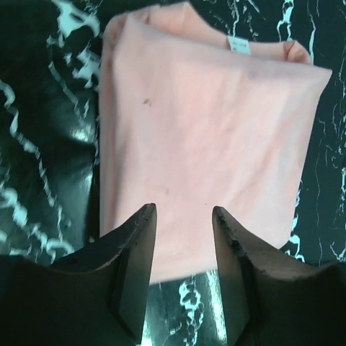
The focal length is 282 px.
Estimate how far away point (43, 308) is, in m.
0.042
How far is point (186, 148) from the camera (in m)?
0.225
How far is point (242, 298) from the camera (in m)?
0.072
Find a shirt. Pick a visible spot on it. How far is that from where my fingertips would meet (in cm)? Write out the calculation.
Where the fingertips would meet: pixel (184, 212), depth ≈ 14.9 cm
Shirt: pixel (201, 137), depth ≈ 22.9 cm
Forward = object depth − fingertip depth = 22.9 − 14.9 = 8.0 cm
Right of the fingertips ≈ 1.3 cm
Down from the fingertips ≈ -5.0 cm
Distance = √(forward² + right² + down²) = √(8.0² + 1.3² + (-5.0)²) = 9.5 cm
